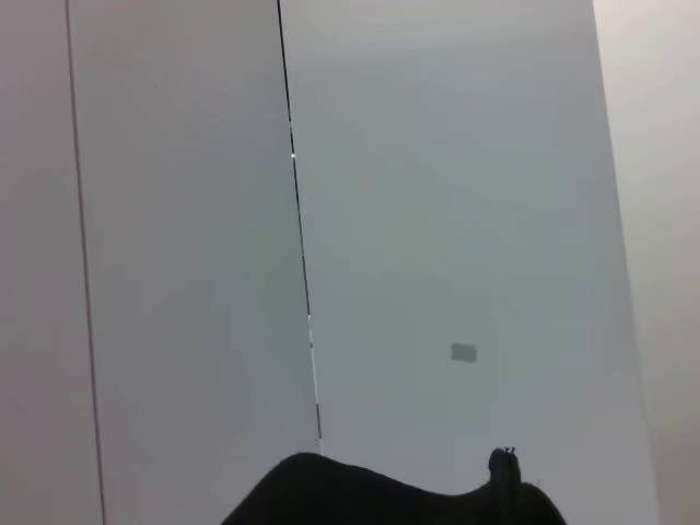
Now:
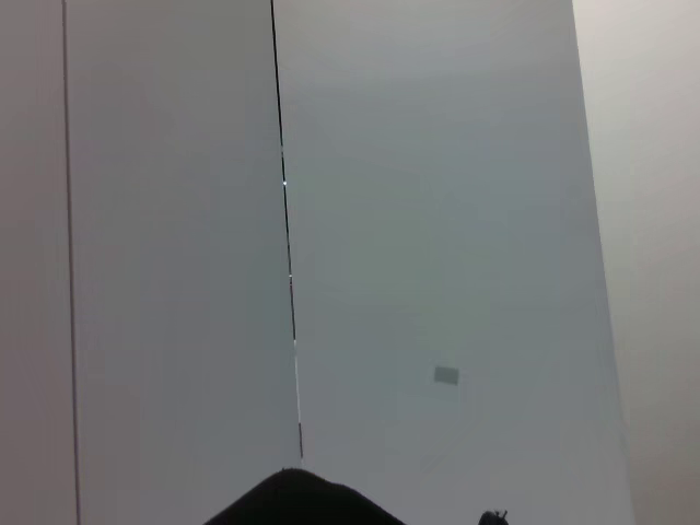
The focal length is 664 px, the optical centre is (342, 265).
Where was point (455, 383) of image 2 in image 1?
[473, 360]
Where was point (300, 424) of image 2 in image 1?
[316, 405]
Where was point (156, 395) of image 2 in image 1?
[175, 383]
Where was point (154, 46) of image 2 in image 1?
[158, 24]
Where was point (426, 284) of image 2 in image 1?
[440, 261]
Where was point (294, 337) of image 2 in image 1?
[308, 317]
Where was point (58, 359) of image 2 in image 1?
[76, 352]
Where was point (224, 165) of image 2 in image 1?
[233, 145]
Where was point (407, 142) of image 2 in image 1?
[418, 116]
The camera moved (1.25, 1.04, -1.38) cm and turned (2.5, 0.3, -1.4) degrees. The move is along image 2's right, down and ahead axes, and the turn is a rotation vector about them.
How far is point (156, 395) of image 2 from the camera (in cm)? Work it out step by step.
In image 1: (175, 383)
Lens distortion: small
With the camera's turn undone = (175, 383) rotated by (-2.5, -0.3, 1.4) degrees = (167, 409)
Parallax in y = 409 − 395 = 14 px
Pixels from centre = 409 − 265 = 144 px
Depth = (focal length × move down − pixels from centre × move ahead) / parallax = (664 × 1.04 − 144 × (-1.38)) / 14 = (690.56 − (-198.72)) / 14 = 889.28 / 14 = 63.5 cm
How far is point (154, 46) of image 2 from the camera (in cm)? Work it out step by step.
In image 1: (158, 24)
Lens distortion: small
With the camera's turn undone = (158, 24) rotated by (-2.5, -0.3, 1.4) degrees = (163, 52)
Parallax in x = 163 − 154 = 9 px, too small to triangulate
Depth by eye ≈ 69.3 cm
